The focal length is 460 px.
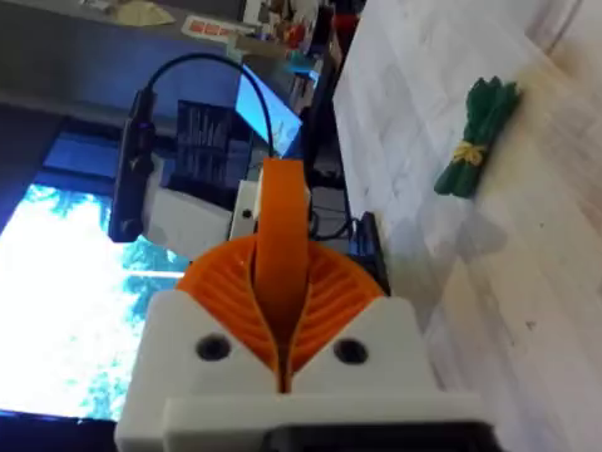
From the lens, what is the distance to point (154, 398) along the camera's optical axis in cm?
9.5

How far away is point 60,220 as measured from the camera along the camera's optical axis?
9.642 feet

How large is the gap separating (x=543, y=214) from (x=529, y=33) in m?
0.147

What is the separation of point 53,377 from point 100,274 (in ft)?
2.253

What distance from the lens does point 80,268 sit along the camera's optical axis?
2.768 m

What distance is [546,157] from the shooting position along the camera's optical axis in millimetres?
318

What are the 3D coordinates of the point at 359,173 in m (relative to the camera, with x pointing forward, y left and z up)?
(0.713, -0.088, 0.080)

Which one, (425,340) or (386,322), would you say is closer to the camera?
(386,322)

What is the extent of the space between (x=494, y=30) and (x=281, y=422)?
1.380 ft

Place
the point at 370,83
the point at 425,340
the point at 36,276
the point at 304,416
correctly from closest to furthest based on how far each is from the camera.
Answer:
1. the point at 304,416
2. the point at 425,340
3. the point at 370,83
4. the point at 36,276

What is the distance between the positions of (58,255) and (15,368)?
0.749 meters

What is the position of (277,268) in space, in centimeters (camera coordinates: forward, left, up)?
(14.1, 0.7, -1.3)

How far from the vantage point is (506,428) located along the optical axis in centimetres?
31.3

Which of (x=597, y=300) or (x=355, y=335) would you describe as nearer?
(x=355, y=335)

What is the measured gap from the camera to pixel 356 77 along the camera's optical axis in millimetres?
825

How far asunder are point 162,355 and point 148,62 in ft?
12.485

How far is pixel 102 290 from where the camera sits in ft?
8.919

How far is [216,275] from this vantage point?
0.140 meters

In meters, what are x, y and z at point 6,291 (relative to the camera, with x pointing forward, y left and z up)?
(2.508, 1.677, -0.377)

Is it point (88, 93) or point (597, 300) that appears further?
point (88, 93)

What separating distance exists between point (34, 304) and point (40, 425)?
33.84 inches

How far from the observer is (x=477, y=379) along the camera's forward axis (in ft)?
1.149

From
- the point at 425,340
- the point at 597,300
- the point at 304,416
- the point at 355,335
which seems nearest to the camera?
the point at 304,416
